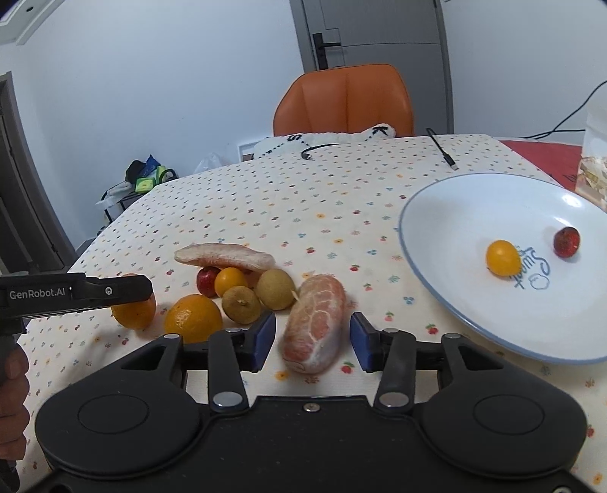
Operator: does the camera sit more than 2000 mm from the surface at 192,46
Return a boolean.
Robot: false
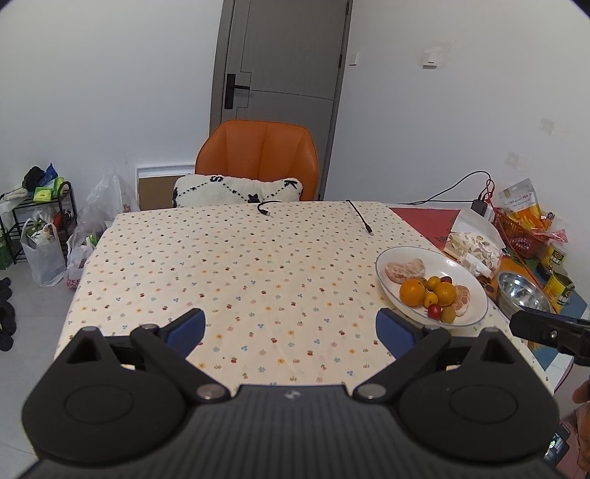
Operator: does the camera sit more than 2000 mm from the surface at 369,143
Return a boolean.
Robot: false
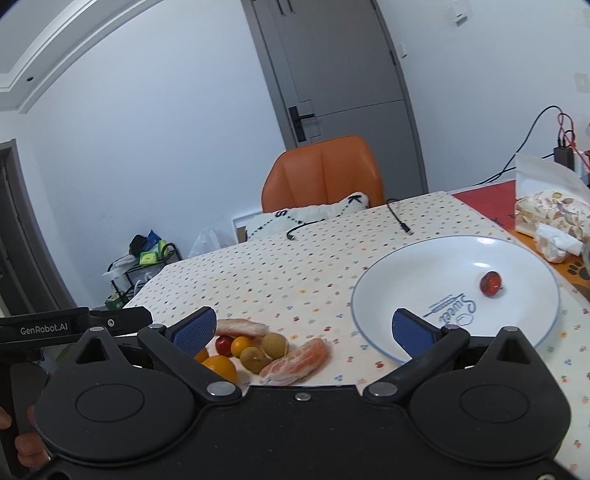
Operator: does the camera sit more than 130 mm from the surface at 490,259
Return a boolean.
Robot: true
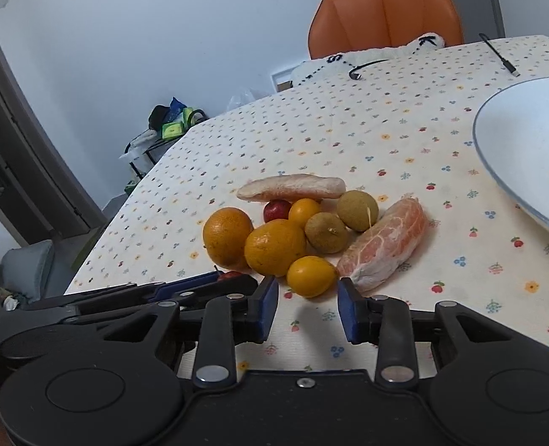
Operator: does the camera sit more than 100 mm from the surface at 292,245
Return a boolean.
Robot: true
